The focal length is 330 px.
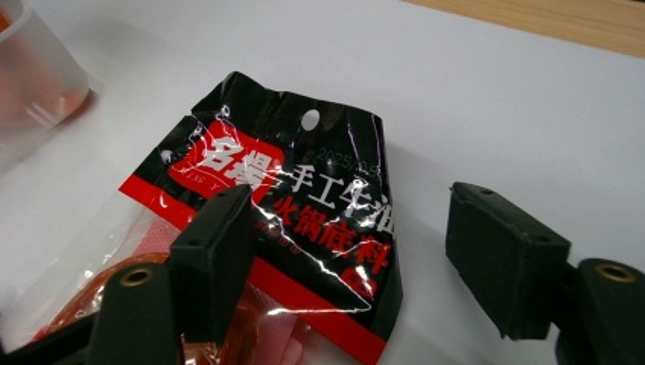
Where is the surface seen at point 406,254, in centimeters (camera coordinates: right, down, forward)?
(2.9, 2.4, 11.0)

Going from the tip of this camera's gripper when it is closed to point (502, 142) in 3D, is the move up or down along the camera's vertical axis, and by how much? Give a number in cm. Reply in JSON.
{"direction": "up", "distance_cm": 2.4}

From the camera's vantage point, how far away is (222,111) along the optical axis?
5.18 inches

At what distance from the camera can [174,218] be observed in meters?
0.115

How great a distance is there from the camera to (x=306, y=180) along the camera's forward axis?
0.356 ft

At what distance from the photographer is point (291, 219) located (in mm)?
105

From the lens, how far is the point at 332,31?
0.189 m

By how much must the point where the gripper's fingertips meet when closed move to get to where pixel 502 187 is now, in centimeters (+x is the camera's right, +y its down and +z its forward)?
(5.5, -0.7, 0.4)

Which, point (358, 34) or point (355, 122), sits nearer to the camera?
point (355, 122)

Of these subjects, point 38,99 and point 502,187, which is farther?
point 38,99

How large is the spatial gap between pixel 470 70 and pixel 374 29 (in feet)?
0.197

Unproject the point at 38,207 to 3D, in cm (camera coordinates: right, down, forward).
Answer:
(-13.6, 1.2, 15.8)

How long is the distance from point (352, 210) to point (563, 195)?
2.89 inches

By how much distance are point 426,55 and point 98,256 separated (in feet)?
0.569

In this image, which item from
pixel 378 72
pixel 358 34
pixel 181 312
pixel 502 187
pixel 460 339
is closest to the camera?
pixel 181 312

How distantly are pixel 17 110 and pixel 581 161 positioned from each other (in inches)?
10.01

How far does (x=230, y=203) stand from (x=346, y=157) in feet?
0.132

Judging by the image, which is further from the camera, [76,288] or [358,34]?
[358,34]

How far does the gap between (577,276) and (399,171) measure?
2.85 inches

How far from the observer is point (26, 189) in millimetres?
166

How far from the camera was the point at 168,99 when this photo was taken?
18.4 cm

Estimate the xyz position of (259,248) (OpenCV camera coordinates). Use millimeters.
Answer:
(-19, 20, 103)

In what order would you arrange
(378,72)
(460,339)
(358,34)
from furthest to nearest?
(358,34) > (378,72) > (460,339)

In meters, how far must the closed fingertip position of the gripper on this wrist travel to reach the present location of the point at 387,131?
0.046

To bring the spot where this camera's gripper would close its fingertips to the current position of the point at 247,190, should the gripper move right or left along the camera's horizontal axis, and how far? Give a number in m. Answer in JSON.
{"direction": "left", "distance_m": 0.030}

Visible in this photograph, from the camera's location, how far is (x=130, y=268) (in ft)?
0.212

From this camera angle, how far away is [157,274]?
0.205 feet
